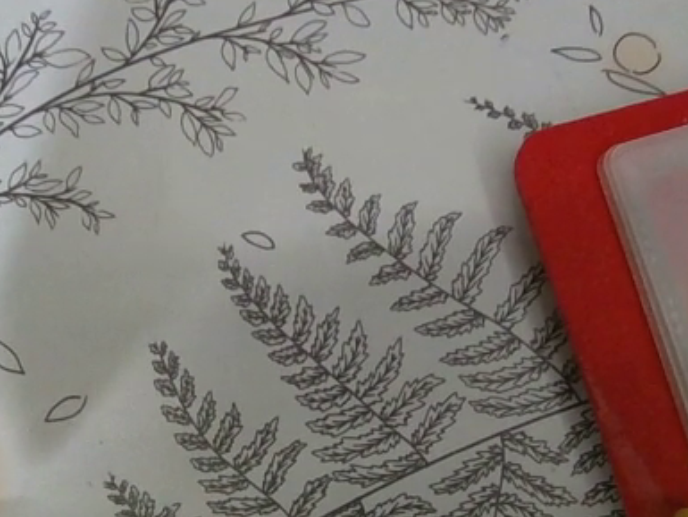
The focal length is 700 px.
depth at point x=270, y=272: 0.108 meters
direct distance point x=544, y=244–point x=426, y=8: 0.044 meters
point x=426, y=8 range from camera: 0.117 meters
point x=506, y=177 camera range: 0.112 meters
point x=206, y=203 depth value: 0.109 meters
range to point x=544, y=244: 0.104 meters
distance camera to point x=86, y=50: 0.114 meters
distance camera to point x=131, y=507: 0.100 meters
